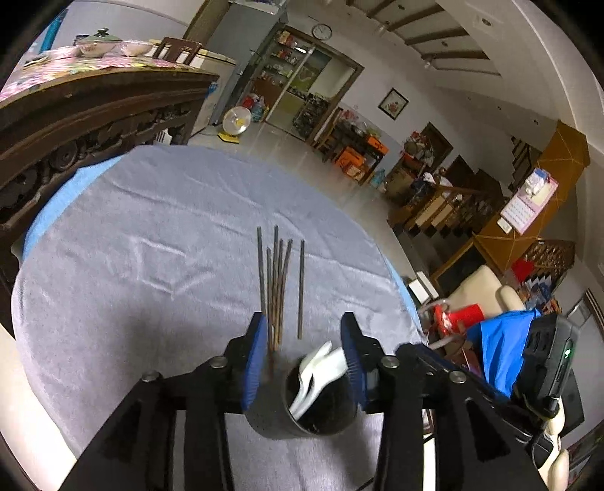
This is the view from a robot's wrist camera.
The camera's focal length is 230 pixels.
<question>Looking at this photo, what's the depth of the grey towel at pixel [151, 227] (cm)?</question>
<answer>~31.5cm</answer>
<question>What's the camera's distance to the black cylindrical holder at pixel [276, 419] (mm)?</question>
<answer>~168mm</answer>
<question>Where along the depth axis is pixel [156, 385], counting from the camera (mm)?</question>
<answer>~60mm</answer>
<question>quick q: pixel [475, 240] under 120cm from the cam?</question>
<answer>no</answer>
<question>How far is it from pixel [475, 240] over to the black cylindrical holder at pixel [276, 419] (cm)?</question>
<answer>~243.0cm</answer>
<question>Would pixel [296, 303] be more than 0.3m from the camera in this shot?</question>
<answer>yes</answer>
